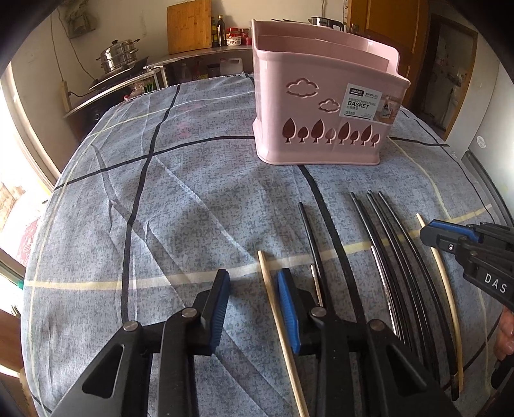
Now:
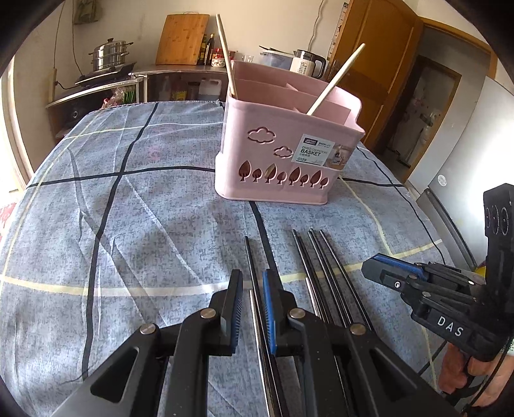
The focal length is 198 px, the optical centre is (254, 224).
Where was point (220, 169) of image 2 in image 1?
[260, 133]
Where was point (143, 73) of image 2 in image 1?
[159, 64]
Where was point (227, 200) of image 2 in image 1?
[273, 165]
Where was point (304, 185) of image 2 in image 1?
[355, 143]
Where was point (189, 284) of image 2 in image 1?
[239, 263]
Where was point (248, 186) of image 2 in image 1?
[294, 148]
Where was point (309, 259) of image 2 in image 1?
[372, 225]
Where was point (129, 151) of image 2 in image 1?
[157, 132]
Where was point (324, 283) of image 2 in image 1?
[390, 252]
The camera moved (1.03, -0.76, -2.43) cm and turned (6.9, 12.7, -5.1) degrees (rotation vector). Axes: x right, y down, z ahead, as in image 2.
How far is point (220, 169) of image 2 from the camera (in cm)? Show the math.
Same point in image 1: (260, 133)
Lens distortion: too large to triangulate
Estimated depth: about 21.8 cm
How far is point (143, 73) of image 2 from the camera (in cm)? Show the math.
Same point in image 1: (159, 64)
Lens distortion: too large to triangulate
Estimated depth: about 70.3 cm
